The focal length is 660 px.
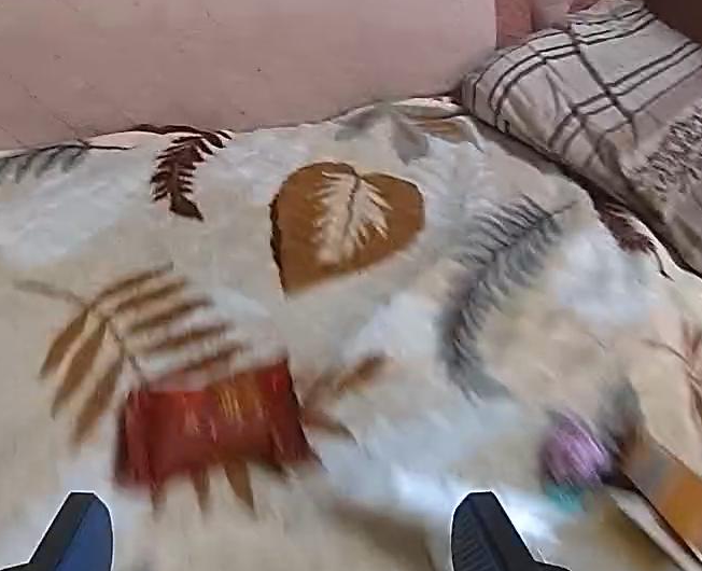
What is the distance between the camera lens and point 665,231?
1.757ft

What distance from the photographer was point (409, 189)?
501 millimetres

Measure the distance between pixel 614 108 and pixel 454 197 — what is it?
225mm

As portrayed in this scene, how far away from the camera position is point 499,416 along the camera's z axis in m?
0.333

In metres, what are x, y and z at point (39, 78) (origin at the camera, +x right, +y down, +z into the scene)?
(-0.217, -0.151, 0.418)

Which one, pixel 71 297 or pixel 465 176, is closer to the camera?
pixel 71 297

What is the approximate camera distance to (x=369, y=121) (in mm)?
584

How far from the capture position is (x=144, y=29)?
0.453 m

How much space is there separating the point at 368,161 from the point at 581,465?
302 mm

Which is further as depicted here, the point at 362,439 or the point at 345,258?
the point at 345,258

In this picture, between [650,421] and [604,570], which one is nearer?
[604,570]

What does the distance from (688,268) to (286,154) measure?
1.155 feet

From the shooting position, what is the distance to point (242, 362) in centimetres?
31.2

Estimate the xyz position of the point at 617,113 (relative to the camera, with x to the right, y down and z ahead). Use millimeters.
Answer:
(259, -167, 592)

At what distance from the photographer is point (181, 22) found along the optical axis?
46.9cm

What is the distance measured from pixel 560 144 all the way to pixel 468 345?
0.300 meters

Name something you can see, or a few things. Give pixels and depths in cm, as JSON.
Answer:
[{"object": "dark red wrapper", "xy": [208, 430], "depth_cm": 27.5}]

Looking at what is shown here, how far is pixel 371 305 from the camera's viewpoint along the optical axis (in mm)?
375
